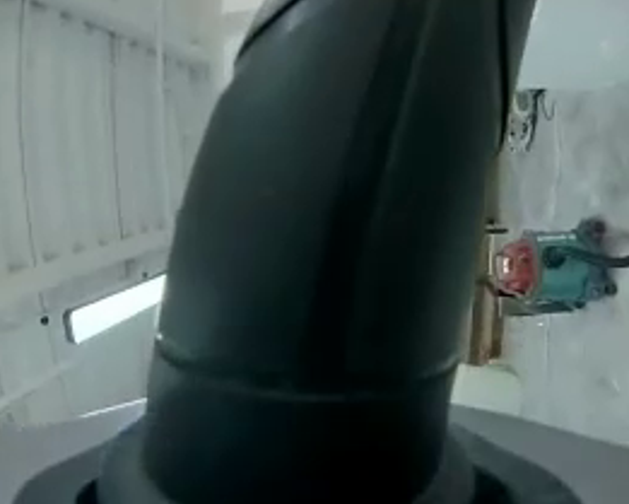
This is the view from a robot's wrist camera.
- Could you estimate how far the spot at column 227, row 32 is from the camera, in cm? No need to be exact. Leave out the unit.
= 334
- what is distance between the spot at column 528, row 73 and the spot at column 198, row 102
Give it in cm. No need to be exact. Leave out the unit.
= 324
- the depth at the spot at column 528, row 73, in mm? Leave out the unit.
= 1074
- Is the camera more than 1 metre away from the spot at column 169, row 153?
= yes
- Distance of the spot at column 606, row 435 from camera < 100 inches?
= yes
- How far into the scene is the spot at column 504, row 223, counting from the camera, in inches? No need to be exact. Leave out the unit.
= 111
